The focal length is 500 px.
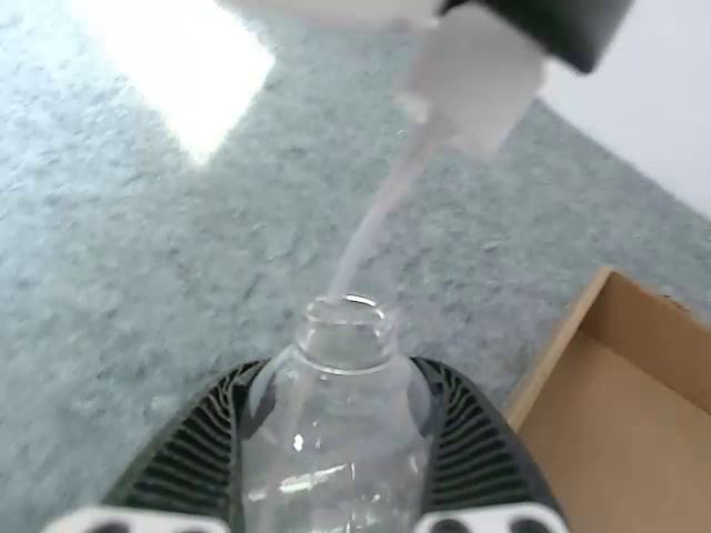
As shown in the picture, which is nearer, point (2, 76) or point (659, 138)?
point (2, 76)

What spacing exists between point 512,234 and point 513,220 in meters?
0.018

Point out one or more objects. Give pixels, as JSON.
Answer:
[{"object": "bottle", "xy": [347, 333]}]

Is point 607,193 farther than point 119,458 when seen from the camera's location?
Yes

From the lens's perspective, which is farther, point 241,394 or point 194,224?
point 194,224

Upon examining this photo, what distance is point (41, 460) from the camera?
227 millimetres

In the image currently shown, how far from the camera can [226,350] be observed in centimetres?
27.6

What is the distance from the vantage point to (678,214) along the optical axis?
484mm

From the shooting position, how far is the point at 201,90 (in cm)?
39.9

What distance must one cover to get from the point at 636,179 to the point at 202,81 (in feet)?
1.359

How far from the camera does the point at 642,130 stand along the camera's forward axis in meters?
0.523

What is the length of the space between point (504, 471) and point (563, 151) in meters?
0.473

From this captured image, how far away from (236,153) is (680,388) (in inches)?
13.68

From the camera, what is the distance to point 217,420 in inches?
3.87

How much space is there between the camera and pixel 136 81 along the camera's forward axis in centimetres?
39.5

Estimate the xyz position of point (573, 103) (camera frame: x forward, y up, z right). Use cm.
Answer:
(56.0, 18.2, 23.2)

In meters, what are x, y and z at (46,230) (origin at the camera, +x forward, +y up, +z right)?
(0.303, 0.022, -0.192)

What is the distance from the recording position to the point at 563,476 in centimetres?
29.3
